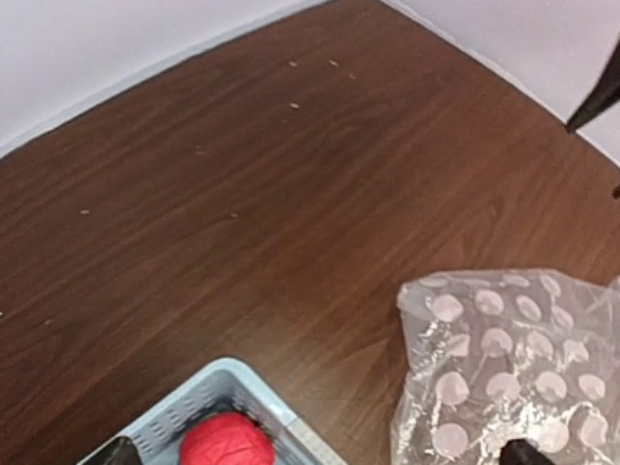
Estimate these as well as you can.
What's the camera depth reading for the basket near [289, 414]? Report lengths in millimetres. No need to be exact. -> 298
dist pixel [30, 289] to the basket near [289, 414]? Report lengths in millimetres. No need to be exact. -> 272
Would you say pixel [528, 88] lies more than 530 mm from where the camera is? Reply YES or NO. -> YES.
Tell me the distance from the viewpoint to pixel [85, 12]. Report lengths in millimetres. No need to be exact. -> 468
